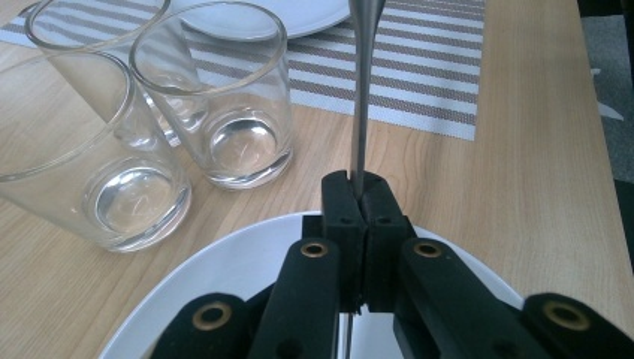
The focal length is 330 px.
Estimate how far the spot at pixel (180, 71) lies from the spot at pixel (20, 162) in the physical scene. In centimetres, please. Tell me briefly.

Around 8.8 centimetres.

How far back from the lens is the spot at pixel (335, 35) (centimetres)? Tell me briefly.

About 29.3 centimetres from the camera.

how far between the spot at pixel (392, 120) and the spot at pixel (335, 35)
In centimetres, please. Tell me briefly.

approx 11.3 centimetres

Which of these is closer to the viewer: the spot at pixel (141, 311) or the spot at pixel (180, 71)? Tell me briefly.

The spot at pixel (141, 311) is nearer the lens.

